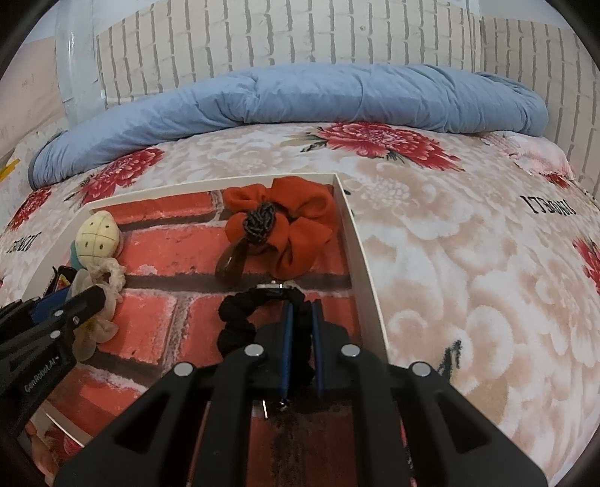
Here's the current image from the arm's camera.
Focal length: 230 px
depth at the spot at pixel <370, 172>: 26.9cm
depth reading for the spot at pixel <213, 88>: 42.9cm
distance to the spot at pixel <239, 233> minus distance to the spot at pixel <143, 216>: -6.3cm
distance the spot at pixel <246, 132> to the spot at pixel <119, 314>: 43.4cm
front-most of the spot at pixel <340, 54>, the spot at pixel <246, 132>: the spot at pixel <246, 132>
